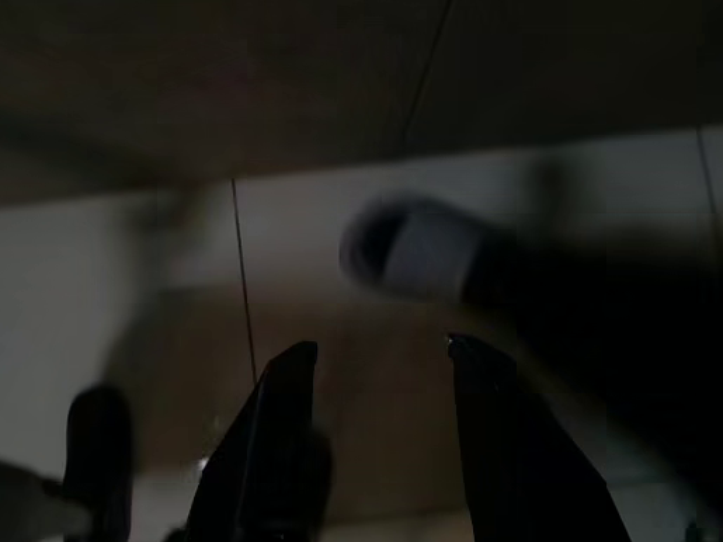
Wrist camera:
Pixel x=426, y=179 has a depth from the camera of 26 in.
The camera sees pixel x=389, y=261 at a depth of 24 in.
Pixel x=438, y=218 lies at roughly 25 in from the camera.
Between pixel x=402, y=96 and pixel x=222, y=49, the object deeper in the scene is pixel x=402, y=96.
The straight-line distance between pixel x=143, y=49 and pixel x=405, y=329 is 16 in.
